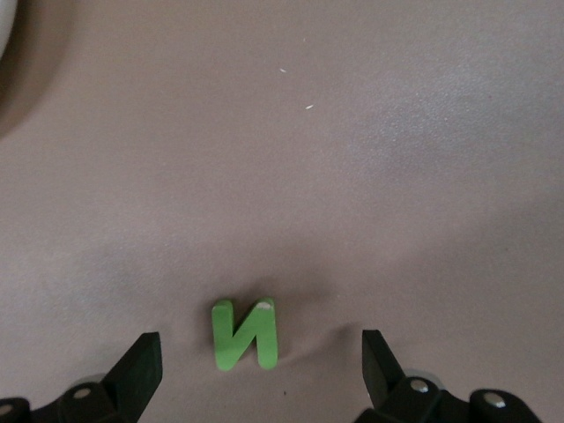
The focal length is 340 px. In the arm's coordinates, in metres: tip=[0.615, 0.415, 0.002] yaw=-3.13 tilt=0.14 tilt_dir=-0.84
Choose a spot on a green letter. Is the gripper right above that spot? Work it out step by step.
Green letter: at (259, 325)
Where the gripper would land: (261, 337)
Error right in the picture ≈ 0.000 m
Error up in the picture ≈ 0.007 m
Picture right, in the arm's axes = (cos(yaw), sin(yaw)) = (cos(-3.13), sin(-3.13)) = (-1.000, -0.012)
Picture up, in the arm's axes = (-sin(yaw), cos(yaw)) = (0.012, -1.000)
Move = error right * picture right + error up * picture up = 0.000 * (-1.000, -0.012) + 0.007 * (0.012, -1.000) = (0.000, -0.007) m
Goal = tip + move = (0.615, 0.415) + (0.000, -0.007) = (0.615, 0.408) m
Distance to move = sqrt(0.000^2 + (-0.007)^2) = 0.007 m
Lined up (within 0.02 m)? 0.007 < 0.02, so yes
